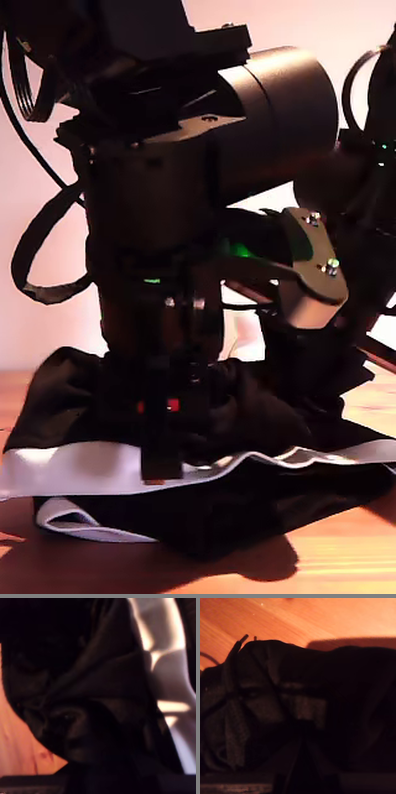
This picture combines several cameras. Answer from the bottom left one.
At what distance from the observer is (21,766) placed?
1.091ft

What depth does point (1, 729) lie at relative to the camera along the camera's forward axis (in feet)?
1.119

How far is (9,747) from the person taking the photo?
343 mm

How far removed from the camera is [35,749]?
281 millimetres

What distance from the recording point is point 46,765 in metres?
0.272

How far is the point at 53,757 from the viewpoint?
0.829 feet

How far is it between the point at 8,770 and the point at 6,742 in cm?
8.3

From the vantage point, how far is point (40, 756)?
0.275 meters

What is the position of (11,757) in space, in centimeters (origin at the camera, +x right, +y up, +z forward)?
(-16.0, -11.6, 35.2)

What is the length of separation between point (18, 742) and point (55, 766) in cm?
9.4

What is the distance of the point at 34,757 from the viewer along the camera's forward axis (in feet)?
0.950

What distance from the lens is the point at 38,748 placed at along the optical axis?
0.890ft

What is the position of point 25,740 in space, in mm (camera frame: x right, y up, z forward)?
(-111, -69, 291)

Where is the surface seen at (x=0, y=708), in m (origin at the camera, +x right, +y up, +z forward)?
(-0.160, -0.020, 0.314)
